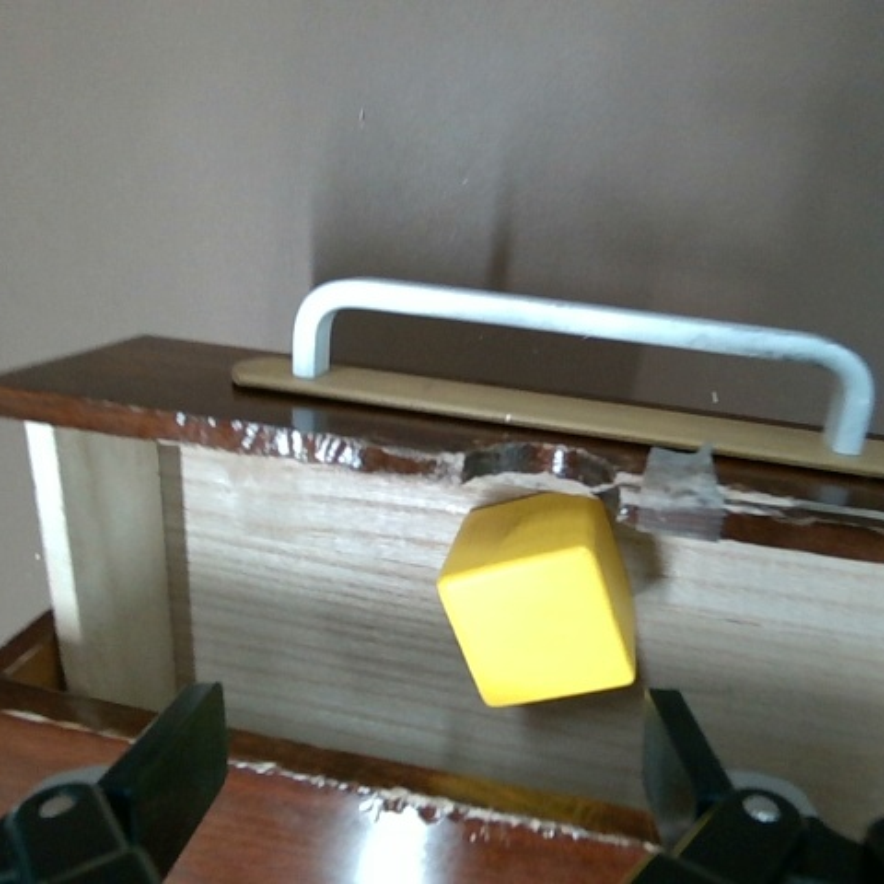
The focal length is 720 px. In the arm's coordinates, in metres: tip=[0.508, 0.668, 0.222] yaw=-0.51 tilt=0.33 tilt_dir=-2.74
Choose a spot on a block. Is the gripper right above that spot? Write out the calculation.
Block: pixel (538, 601)
Where the gripper would land: (489, 574)
Offset right in the image ≈ 0.015 m
Offset up in the image ≈ -0.006 m
Image right, in the arm's axes = (cos(yaw), sin(yaw)) = (cos(-0.51), sin(-0.51)) = (0.873, -0.488)
Image up, in the arm's axes = (-sin(yaw), cos(yaw)) = (0.488, 0.873)
Move = offset right * image right + offset up * image up = 0.015 * (0.873, -0.488) + (-0.006) * (0.488, 0.873) = (0.010, -0.013) m
Target = tip + move = (0.508, 0.668) + (0.010, -0.013) = (0.518, 0.655) m
Distance to move = sqrt(0.010^2 + (-0.013)^2) = 0.016 m
Lined up (within 0.02 m)? 0.016 < 0.02, so yes
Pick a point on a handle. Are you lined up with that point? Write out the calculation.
Handle: pixel (577, 325)
Where the gripper would land: (489, 574)
Offset right in the image ≈ 0.021 m
Offset up in the image ≈ 0.073 m
Image right, in the arm's axes = (cos(yaw), sin(yaw)) = (cos(-0.51), sin(-0.51)) = (0.873, -0.488)
Image up, in the arm's axes = (-sin(yaw), cos(yaw)) = (0.488, 0.873)
Move = offset right * image right + offset up * image up = 0.021 * (0.873, -0.488) + 0.073 * (0.488, 0.873) = (0.054, 0.053) m
Target = tip + move = (0.508, 0.668) + (0.054, 0.053) = (0.562, 0.721) m
Distance to move = sqrt(0.054^2 + 0.053^2) = 0.076 m
Lined up (within 0.02 m)? 0.076 >= 0.02, so no
